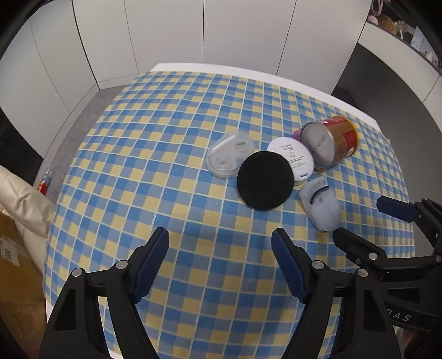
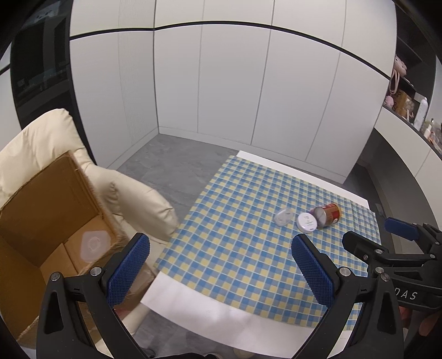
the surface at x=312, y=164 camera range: 126 cm
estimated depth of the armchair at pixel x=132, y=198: 34 cm
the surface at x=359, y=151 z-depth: 100 cm
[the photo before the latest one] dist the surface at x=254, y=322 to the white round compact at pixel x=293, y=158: 16 cm
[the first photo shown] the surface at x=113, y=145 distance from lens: 18 cm
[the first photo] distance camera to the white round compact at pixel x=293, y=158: 16 cm
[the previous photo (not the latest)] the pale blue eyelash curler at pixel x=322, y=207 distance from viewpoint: 14 cm
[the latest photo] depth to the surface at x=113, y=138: 103 cm
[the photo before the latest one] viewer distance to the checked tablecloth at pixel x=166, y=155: 17 cm
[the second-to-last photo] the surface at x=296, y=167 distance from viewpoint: 16 cm
